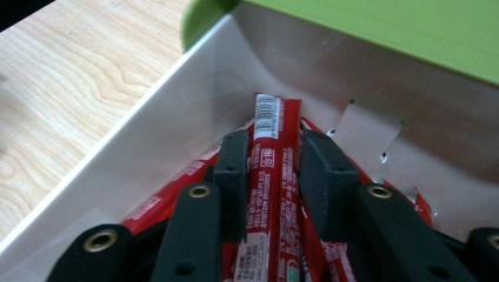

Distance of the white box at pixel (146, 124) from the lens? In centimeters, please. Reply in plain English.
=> Somewhere near 8.7 cm.
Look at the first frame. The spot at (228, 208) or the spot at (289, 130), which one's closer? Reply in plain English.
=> The spot at (228, 208) is closer.
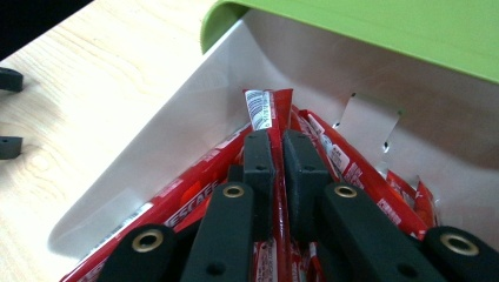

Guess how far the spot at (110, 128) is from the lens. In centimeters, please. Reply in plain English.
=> Maybe 24.1 cm.
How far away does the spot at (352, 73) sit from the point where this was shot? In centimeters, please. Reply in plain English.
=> Depth: 12.7 cm.
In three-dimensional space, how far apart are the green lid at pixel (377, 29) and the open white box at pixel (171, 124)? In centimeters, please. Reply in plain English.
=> Just about 8.2 cm.
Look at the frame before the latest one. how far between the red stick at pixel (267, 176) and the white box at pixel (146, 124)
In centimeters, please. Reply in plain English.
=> I get 4.5 cm.
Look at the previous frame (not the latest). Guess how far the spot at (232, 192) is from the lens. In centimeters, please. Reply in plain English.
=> About 7.4 cm.
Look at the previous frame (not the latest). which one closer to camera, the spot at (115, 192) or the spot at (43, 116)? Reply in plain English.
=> The spot at (115, 192) is in front.
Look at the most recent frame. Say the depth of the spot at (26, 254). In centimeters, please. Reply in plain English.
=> I'd estimate 18.9 cm.
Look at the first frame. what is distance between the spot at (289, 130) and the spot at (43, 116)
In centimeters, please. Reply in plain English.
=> Somewhere around 24.2 cm.
